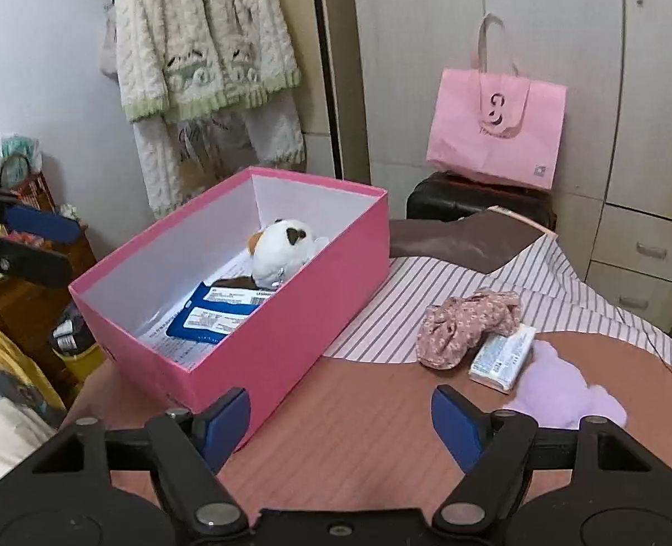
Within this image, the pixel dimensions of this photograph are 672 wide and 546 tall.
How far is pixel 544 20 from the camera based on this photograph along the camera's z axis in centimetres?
75.8

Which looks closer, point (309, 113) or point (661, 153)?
point (661, 153)

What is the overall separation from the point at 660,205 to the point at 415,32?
0.787 metres

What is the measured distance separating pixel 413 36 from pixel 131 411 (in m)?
1.038

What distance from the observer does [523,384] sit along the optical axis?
0.309m

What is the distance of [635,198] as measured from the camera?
0.871 metres

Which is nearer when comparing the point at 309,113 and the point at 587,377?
the point at 587,377

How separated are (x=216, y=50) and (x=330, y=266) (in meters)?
0.975

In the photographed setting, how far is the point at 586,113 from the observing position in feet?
2.725

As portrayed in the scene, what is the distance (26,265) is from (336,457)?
0.850ft

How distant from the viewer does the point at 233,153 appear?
160.9 centimetres

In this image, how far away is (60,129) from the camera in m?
1.267

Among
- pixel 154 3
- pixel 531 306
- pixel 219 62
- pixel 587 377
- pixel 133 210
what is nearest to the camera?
pixel 587 377

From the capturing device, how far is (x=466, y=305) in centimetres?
36.0

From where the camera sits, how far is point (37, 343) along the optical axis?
1.064 metres

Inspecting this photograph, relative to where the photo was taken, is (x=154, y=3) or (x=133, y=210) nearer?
(x=154, y=3)

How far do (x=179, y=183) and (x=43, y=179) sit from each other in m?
0.587

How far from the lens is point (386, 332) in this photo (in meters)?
0.418

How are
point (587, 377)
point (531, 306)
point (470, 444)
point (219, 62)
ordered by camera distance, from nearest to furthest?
point (470, 444), point (587, 377), point (531, 306), point (219, 62)

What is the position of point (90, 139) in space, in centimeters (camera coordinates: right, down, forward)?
(-97.4, -54.8, 138.6)

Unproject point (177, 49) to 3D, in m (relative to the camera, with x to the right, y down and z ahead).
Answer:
(-0.423, -0.611, 0.945)

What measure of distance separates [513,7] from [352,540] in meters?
1.080

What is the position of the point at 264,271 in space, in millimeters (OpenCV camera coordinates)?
(-78, -2, 453)
